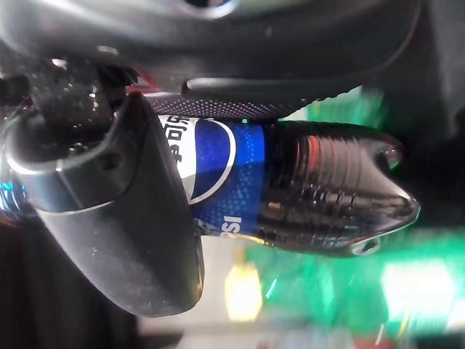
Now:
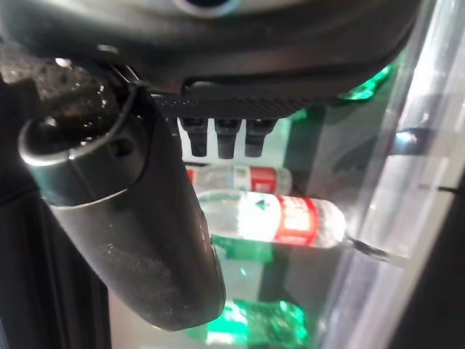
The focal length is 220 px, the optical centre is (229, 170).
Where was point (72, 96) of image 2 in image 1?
on the gripper
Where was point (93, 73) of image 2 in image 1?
on the gripper
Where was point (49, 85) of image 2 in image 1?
on the gripper
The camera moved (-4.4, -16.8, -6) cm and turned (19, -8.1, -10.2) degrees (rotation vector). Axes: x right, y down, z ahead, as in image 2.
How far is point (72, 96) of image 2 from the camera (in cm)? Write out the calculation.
Same point in image 1: it moves with the camera, so can't triangulate
Depth ≈ 4.2 cm
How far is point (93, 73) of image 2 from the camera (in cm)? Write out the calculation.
Same point in image 1: it moves with the camera, so can't triangulate
Depth ≈ 4.1 cm
